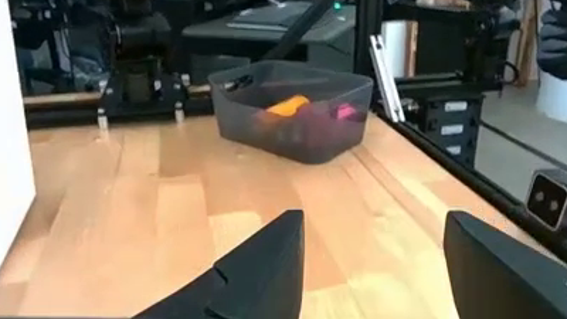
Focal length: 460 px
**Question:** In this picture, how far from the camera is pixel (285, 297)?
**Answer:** 82 mm.

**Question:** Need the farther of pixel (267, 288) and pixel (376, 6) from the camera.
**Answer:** Pixel (376, 6).

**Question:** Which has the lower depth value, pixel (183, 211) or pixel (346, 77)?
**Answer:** Pixel (183, 211).

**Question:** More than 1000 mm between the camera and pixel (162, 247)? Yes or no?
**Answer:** No.

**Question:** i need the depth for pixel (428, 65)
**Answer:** 903 mm.

